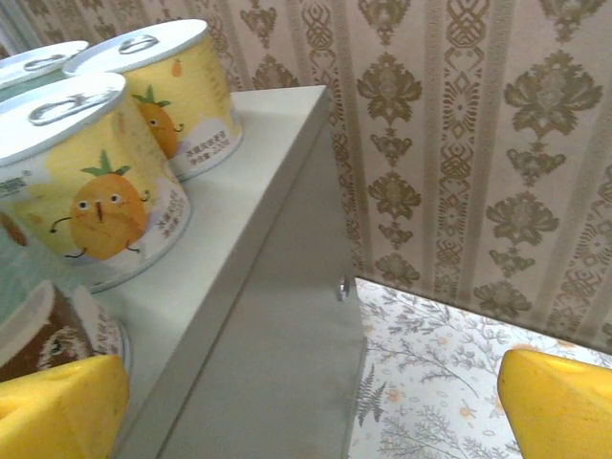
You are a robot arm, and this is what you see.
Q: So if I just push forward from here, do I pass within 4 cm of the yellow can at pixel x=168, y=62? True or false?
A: false
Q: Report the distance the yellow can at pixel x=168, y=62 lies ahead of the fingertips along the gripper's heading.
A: 11.5 cm
